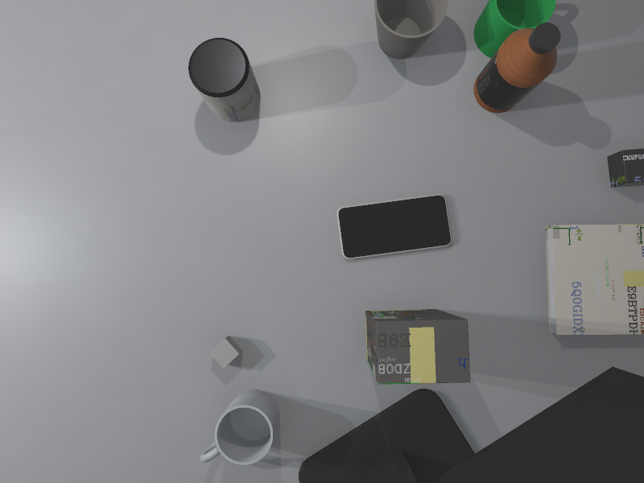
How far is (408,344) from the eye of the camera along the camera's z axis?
55.0 cm

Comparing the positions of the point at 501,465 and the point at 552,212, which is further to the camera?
the point at 552,212

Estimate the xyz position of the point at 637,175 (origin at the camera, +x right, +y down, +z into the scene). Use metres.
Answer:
(0.415, -0.086, 0.683)

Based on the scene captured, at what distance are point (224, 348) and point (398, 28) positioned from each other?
1.652ft

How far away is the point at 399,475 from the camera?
625mm

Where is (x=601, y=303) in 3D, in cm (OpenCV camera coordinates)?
(37.0, 8.2, 68.9)

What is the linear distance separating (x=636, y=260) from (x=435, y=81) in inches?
14.27

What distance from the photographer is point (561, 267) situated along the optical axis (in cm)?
69.2

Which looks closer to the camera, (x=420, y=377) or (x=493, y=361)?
(x=420, y=377)

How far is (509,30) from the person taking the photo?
65.4 cm

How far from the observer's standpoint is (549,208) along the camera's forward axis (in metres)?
0.72

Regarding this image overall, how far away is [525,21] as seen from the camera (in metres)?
0.73

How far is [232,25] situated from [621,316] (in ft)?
2.19

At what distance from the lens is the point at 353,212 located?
71.5 cm

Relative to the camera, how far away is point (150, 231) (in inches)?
28.54

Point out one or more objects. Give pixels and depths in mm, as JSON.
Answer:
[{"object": "cup", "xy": [406, 23], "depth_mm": 735}, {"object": "bottle", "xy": [518, 68], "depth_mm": 604}, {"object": "mug", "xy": [245, 429], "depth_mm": 703}, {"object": "box", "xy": [417, 346], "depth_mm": 550}]

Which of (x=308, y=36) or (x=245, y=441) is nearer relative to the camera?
(x=245, y=441)

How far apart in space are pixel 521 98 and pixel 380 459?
51.0 centimetres
